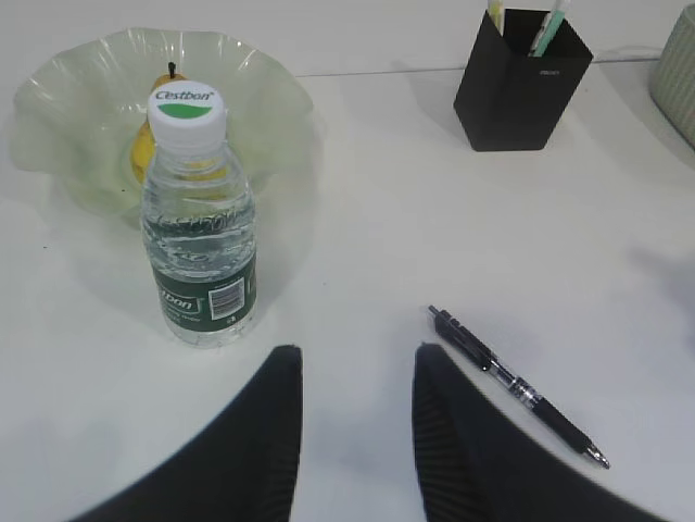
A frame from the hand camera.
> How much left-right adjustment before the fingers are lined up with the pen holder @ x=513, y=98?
Estimate: 0.136 m right.
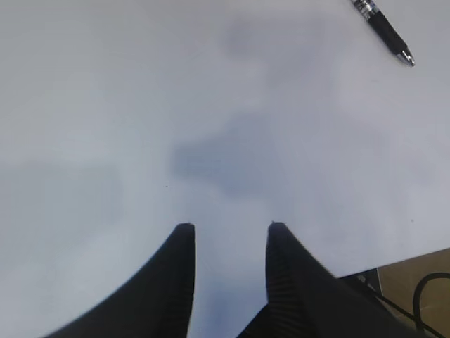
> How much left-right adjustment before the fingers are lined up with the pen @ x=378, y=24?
Estimate: 0.121 m right.
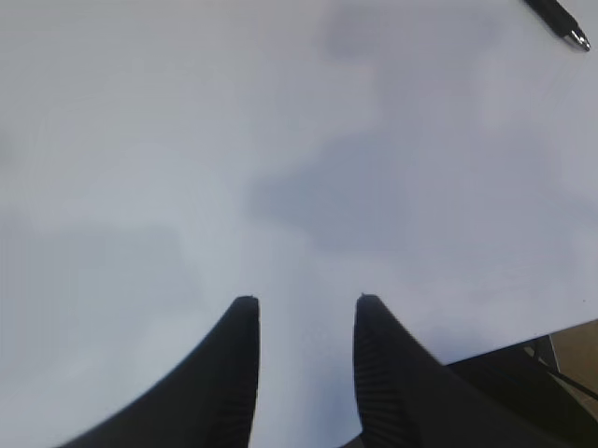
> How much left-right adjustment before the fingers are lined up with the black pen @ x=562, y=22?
Estimate: 0.150 m right.
